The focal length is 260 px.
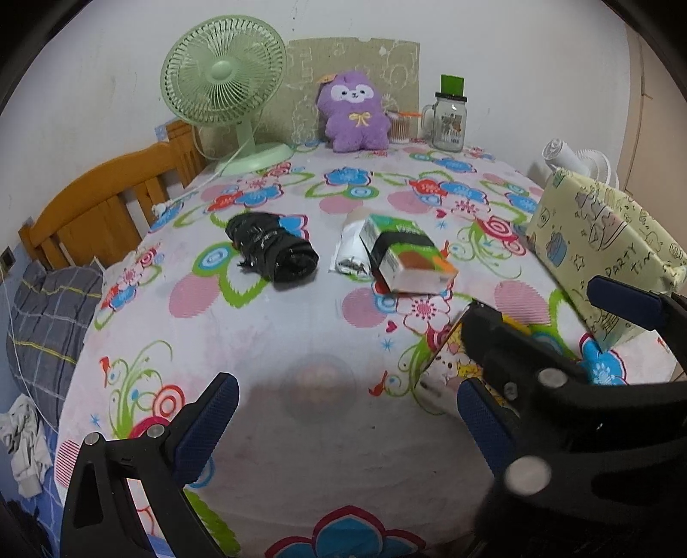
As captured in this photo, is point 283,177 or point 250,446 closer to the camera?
point 250,446

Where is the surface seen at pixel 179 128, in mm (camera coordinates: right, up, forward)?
(-396, 408, 434)

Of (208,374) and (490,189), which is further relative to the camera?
(490,189)

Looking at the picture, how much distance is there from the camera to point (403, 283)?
0.598ft

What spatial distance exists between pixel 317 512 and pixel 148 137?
2.684 ft

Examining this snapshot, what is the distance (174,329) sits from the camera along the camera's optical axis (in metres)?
0.189

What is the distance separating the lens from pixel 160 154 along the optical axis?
46.7 centimetres

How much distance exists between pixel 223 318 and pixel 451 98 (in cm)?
59.3

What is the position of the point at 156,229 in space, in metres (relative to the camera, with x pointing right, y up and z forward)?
(-0.290, 0.108, 0.318)

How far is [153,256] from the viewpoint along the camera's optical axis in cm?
26.4

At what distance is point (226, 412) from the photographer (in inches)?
3.75

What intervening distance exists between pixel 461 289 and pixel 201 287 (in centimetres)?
23.2

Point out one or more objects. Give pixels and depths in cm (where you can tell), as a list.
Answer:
- glass jar [449,120]
- green tissue pack [403,257]: 17.9 cm
- yellow-green party box [601,240]
- purple plush [354,114]: 44.1 cm
- flowered tablecloth [300,326]: 18.8 cm
- green fan [223,81]

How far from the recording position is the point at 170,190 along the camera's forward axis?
0.572 meters

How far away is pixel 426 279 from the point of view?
18.5cm

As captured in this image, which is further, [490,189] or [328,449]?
[490,189]

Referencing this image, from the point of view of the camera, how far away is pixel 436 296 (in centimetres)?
20.2

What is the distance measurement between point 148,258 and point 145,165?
0.465 m
